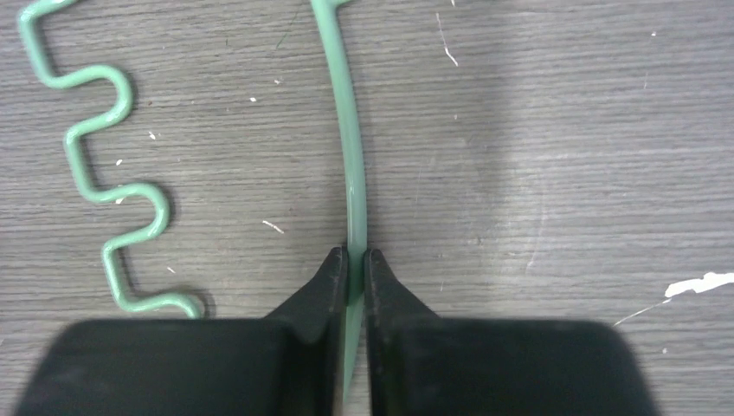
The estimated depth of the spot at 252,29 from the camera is 0.143 m.
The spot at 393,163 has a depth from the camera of 0.145 m.
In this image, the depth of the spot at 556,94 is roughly 0.138 m.
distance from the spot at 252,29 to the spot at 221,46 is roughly 0.014 m
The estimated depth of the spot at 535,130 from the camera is 0.140 m.
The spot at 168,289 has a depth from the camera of 0.158 m.
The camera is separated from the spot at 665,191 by 0.139 m.
